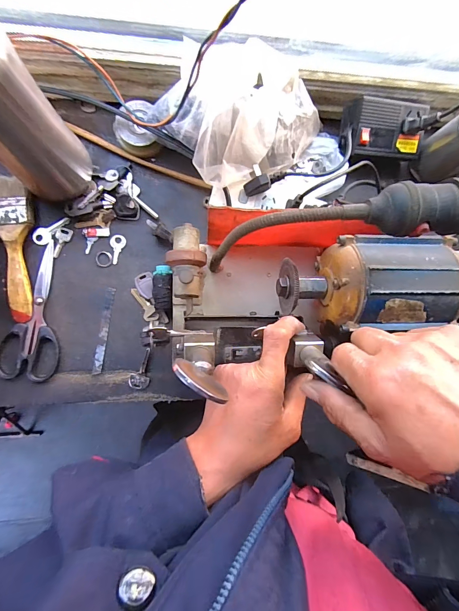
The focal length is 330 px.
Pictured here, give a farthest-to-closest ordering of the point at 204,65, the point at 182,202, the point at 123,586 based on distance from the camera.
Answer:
the point at 182,202 > the point at 204,65 > the point at 123,586

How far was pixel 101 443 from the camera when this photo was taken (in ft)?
3.725

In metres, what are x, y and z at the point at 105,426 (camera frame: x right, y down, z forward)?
(-0.436, 0.425, 1.142)

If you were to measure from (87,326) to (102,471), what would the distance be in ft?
0.609

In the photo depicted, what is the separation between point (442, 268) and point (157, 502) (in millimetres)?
315

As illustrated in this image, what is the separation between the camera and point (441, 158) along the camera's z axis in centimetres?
42.7

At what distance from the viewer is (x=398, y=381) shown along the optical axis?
187 millimetres

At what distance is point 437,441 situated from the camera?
180mm

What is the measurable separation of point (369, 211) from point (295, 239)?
14.9 centimetres

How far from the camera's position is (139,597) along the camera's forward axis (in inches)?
6.90

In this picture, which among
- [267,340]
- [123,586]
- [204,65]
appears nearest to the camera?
[123,586]

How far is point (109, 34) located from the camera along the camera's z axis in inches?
13.80

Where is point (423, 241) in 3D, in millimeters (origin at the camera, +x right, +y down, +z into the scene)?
(190, -63, 320)

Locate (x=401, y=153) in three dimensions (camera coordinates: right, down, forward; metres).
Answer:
(0.233, -0.206, 0.441)

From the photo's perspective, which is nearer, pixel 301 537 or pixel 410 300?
pixel 301 537

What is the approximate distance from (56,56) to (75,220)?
176 millimetres

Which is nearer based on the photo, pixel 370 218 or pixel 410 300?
pixel 370 218

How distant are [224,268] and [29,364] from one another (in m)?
0.258

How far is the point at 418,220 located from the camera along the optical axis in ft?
0.741

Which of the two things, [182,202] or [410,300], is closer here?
[410,300]

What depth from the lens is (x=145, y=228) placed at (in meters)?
0.428

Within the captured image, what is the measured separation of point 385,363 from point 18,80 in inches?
13.33

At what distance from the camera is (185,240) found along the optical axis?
30.3cm
